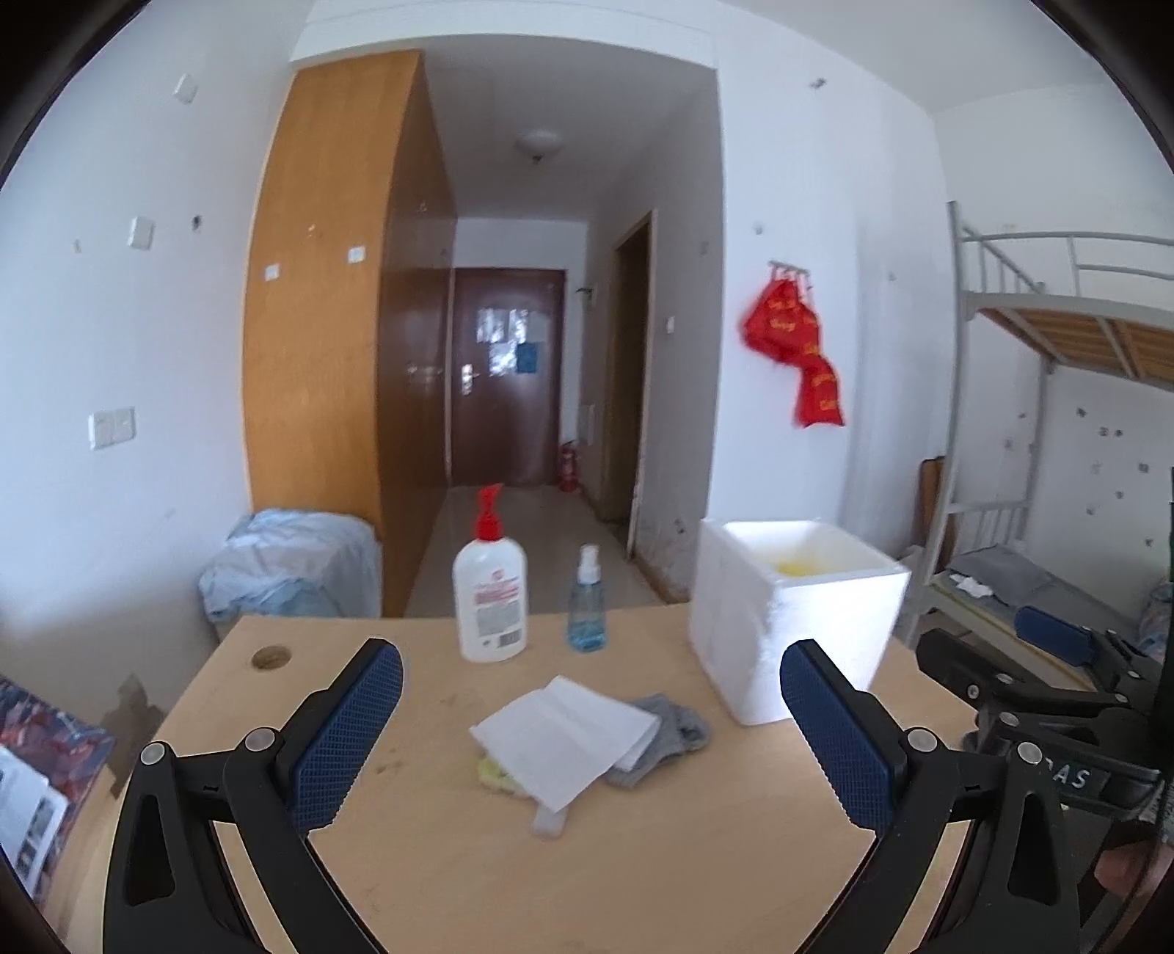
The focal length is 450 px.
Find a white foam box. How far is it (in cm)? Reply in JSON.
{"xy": [778, 632], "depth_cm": 35.5}
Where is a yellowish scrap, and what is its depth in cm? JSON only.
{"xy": [495, 773], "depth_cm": 32.2}
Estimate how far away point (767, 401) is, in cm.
166.5
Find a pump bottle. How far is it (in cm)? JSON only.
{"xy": [490, 598], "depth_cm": 46.3}
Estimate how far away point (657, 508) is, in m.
2.29
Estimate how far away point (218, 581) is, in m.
1.04
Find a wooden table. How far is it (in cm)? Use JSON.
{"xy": [734, 867], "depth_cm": 24.1}
